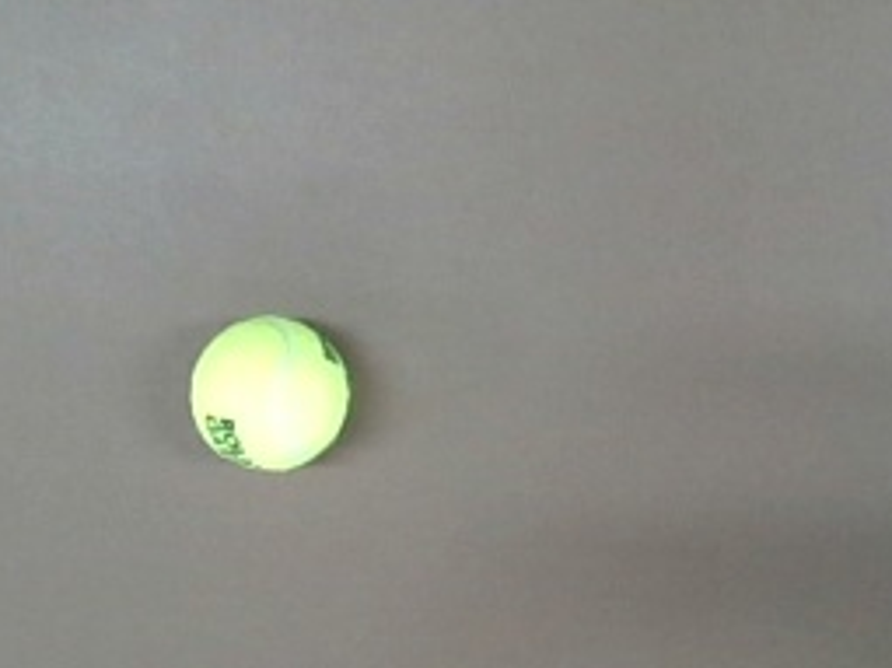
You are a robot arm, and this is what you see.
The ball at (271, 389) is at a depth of 58.0 centimetres.
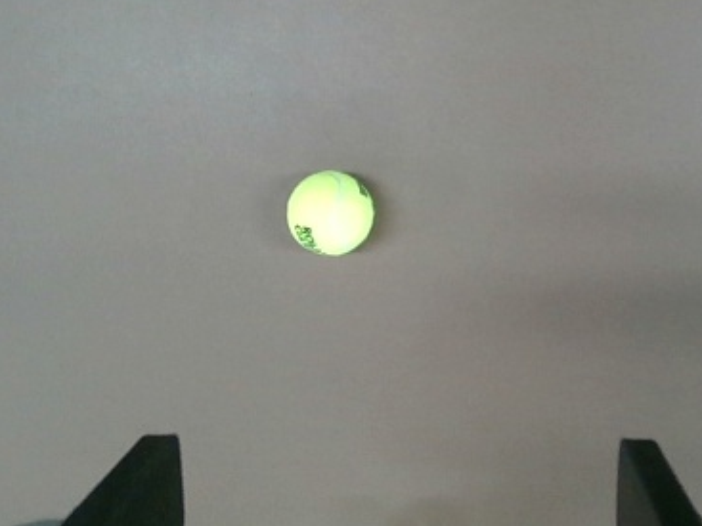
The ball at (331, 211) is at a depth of 58.0 centimetres.
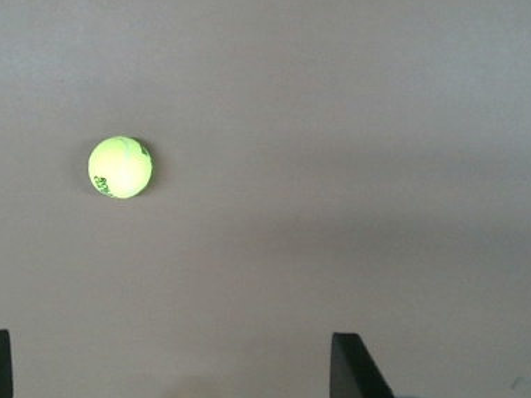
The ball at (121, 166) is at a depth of 58.0 centimetres.
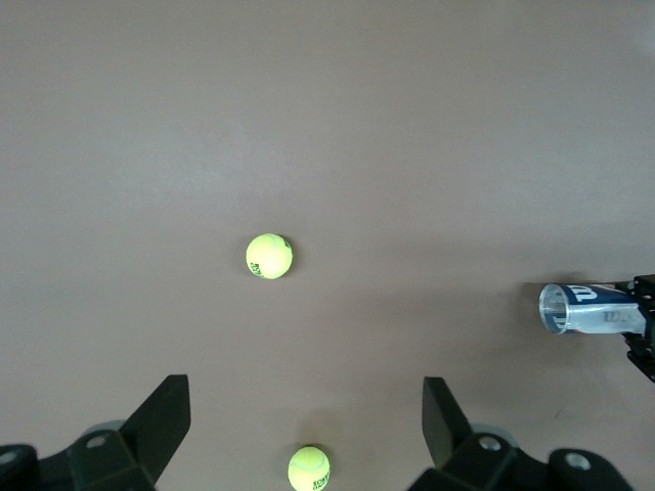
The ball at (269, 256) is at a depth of 58.0 centimetres.
